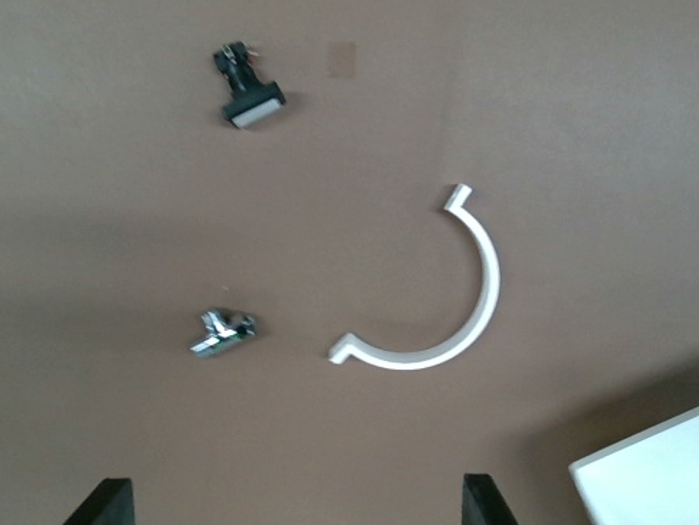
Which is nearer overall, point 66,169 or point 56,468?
point 66,169

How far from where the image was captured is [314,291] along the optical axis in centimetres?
50.5

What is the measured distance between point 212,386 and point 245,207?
0.560 feet

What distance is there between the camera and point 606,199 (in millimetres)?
497

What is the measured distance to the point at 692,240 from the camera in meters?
0.504

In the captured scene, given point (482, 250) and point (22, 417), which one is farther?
point (22, 417)

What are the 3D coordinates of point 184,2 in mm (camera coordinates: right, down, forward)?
(-136, -215, 461)

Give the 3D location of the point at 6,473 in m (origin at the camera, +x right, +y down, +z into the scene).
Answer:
(-0.336, 0.207, 0.529)

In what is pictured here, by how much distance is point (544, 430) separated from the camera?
53.3 centimetres

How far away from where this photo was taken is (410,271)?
0.503m

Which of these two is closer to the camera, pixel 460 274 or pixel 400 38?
pixel 400 38

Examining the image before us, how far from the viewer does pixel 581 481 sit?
0.451 m

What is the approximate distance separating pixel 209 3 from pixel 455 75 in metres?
0.213

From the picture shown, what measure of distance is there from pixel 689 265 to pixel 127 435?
0.547 m

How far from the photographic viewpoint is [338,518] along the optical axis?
0.544 m

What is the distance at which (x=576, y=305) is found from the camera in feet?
1.682

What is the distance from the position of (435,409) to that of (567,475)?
15.0 centimetres

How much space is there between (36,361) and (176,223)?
19.0 centimetres

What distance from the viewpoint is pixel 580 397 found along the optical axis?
528 mm

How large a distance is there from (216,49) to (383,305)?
26.3cm

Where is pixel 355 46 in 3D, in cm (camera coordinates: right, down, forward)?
(0.5, -18.0, 47.0)
